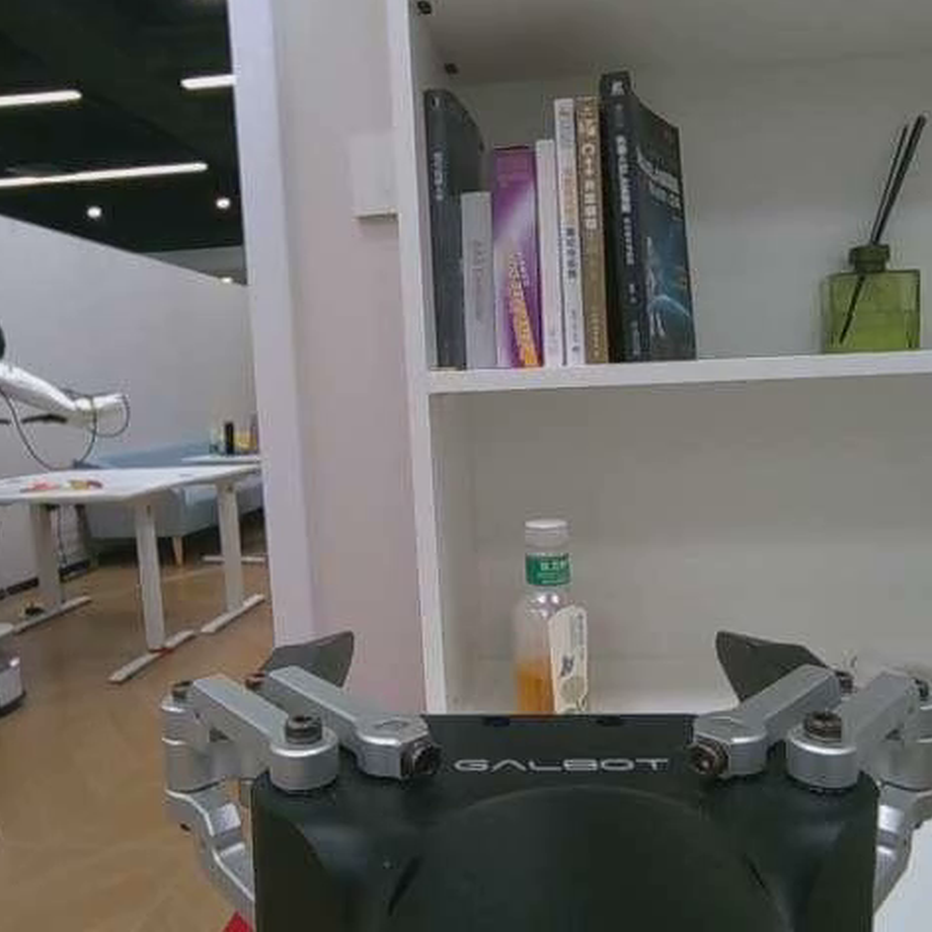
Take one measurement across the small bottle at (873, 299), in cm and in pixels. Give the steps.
True size ~ 9.6 cm
Edges: (826, 299), (919, 299)
Size in pixels = 919 - 826 = 93 px
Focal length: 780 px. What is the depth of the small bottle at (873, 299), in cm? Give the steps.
Depth = focal length * true size / size in pixels = 780 * 9.6 / 93 = 80.5 cm
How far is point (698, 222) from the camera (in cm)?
86.8
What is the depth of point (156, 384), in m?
5.918
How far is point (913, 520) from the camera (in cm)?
88.4
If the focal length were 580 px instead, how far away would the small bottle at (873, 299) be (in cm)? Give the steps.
Depth = focal length * true size / size in pixels = 580 * 9.6 / 93 = 59.9 cm
